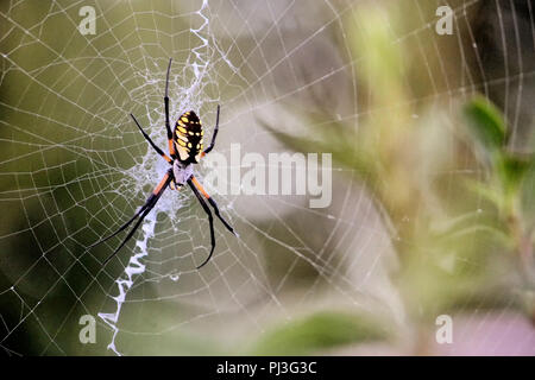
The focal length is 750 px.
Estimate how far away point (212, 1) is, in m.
0.245
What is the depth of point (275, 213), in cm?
24.0
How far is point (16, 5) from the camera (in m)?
0.229
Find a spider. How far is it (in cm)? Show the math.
Position in the image: (177, 170)
Opposite edges: (104, 265), (170, 58)
Size in the image = √((170 - 104)² + (265 - 58)²) = 217 px
Actual size ≈ 7.0 cm
Depth = focal length · actual size / size in the image = 750 · 7.0 / 217 = 24.2 cm
